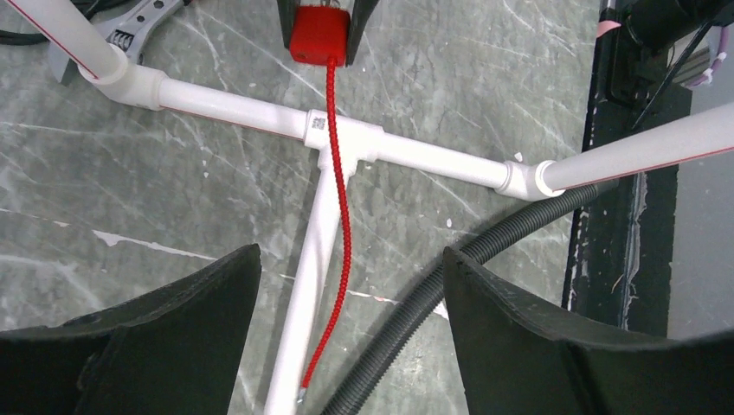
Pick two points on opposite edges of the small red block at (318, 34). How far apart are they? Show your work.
Physical size ≈ 3.3 cm
Edges: (292, 32), (346, 38)
Size in pixels = √((346 - 292)² + (38 - 32)²) = 54 px
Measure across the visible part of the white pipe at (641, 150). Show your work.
Physical size ≈ 2.4 cm
Edges: (636, 134), (647, 170)
Size in pixels = √((647 - 636)² + (170 - 134)²) = 38 px
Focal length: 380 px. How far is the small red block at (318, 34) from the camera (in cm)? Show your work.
Depth = focal length × physical size / size in pixels = 380 × 3.3 / 54 = 23.2 cm
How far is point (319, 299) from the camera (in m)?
0.309
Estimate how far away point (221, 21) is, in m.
0.348
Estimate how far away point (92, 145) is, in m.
0.311
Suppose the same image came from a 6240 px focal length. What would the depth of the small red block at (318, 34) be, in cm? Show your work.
Depth = focal length × physical size / size in pixels = 6240 × 3.3 / 54 = 381.3 cm
